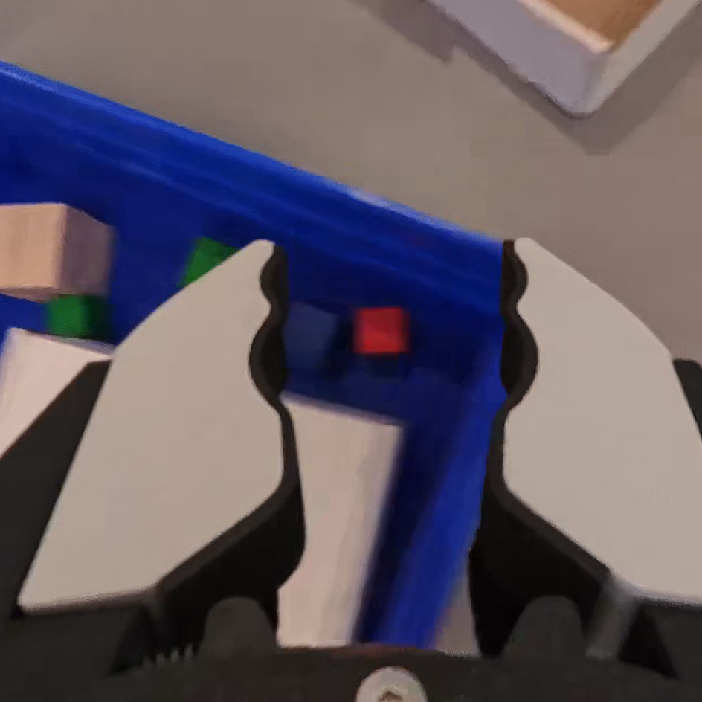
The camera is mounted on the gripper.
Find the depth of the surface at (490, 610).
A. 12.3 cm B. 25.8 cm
B
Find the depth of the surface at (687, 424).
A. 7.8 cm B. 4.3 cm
A
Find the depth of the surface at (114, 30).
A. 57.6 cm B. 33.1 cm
B
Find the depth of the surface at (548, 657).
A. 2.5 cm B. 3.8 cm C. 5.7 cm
C
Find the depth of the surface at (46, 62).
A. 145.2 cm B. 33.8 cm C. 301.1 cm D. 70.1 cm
B
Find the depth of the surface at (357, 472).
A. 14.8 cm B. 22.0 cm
B
